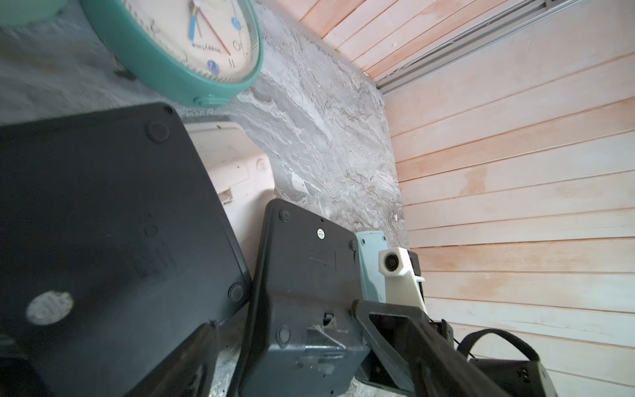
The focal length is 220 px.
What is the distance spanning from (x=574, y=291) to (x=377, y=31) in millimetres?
660

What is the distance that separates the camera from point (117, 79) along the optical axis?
0.493 ft

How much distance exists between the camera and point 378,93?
580 mm

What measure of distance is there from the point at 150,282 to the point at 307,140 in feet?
0.792

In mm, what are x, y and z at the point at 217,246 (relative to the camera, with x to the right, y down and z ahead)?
(-59, 25, 139)

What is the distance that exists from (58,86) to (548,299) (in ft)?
2.717

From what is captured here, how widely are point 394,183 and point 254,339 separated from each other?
20.62 inches

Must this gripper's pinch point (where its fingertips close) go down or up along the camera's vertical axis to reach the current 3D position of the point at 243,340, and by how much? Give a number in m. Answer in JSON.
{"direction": "down", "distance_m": 0.032}

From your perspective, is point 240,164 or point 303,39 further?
point 303,39

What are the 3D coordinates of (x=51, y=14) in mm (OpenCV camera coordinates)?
(-150, -102, 128)

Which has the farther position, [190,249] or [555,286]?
[555,286]

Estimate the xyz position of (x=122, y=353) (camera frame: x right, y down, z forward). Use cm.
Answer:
(-8.7, 6.4, 10.2)

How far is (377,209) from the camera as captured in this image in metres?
0.468

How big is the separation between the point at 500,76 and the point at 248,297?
664 millimetres

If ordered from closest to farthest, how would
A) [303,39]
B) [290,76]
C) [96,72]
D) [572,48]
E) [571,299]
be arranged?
[96,72] < [290,76] < [303,39] < [572,48] < [571,299]

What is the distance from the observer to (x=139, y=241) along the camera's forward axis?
0.357 ft

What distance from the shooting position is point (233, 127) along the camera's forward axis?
0.665 feet

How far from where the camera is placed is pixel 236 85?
179mm

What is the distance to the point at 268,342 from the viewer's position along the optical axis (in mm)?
135

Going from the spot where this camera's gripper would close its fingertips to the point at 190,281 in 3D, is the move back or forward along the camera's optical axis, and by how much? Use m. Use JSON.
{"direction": "forward", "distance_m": 0.031}

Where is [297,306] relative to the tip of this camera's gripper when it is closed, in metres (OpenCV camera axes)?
(-0.010, 0.018, 0.061)

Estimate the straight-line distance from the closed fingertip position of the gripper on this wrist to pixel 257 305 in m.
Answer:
0.065

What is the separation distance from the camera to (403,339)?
0.194 metres

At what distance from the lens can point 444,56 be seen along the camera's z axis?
1.750 feet

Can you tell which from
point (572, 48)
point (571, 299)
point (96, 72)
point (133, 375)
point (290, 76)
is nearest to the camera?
point (133, 375)

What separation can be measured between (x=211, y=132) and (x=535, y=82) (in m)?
0.647

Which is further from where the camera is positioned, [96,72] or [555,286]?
[555,286]
